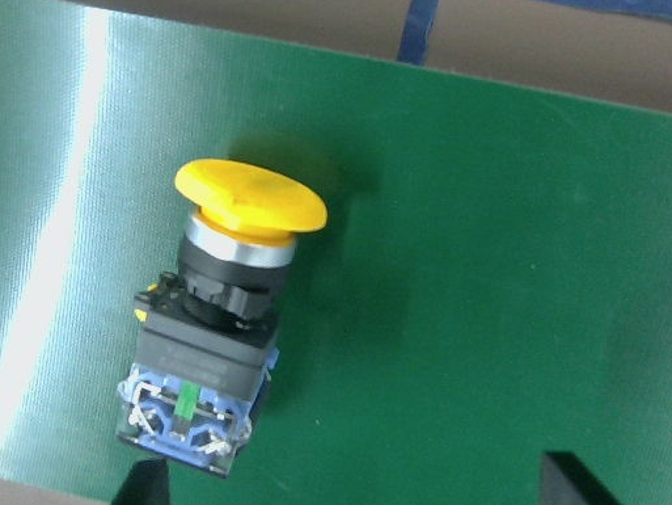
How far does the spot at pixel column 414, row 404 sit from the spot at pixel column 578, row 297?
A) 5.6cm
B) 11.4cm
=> A
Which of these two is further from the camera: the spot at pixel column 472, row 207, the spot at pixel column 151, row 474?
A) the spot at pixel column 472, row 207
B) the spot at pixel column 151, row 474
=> A
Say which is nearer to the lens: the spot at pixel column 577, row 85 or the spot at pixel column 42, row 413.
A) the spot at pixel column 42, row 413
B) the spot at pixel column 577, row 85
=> A
